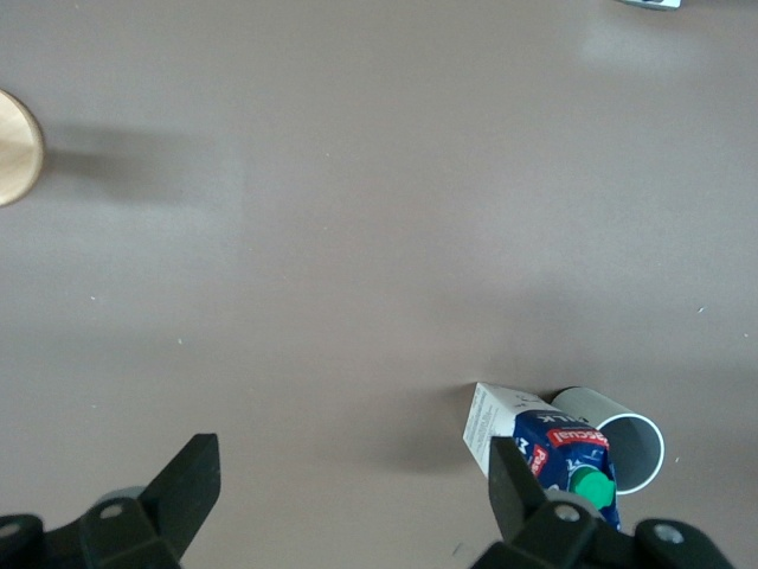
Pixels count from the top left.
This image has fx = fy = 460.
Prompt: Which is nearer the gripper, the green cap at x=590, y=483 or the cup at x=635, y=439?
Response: the green cap

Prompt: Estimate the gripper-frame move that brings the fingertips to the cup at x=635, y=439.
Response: right by 0.278 m; down by 0.124 m; forward by 0.311 m

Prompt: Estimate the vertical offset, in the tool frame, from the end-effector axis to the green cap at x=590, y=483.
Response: down by 0.098 m

